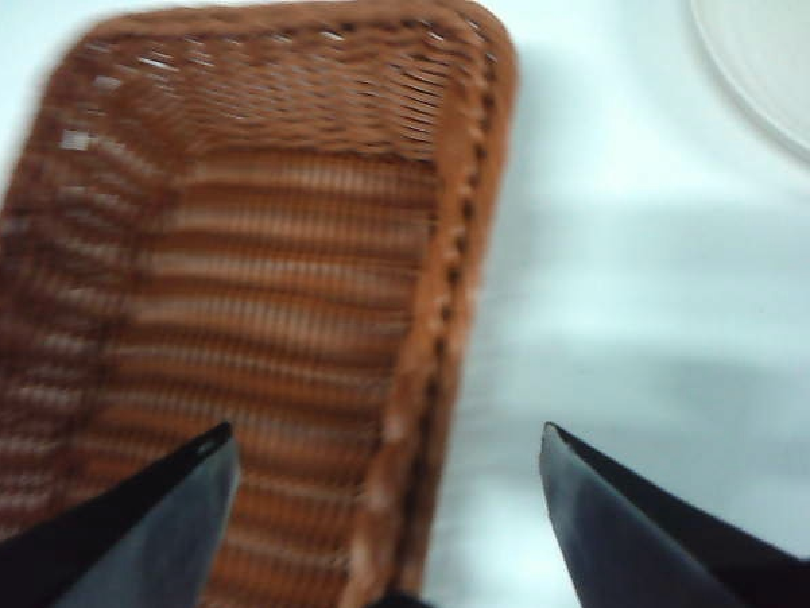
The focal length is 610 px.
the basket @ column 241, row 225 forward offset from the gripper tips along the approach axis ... 17.1 centimeters.
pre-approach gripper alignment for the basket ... 6.8 centimeters to the left, 1.3 centimeters up.
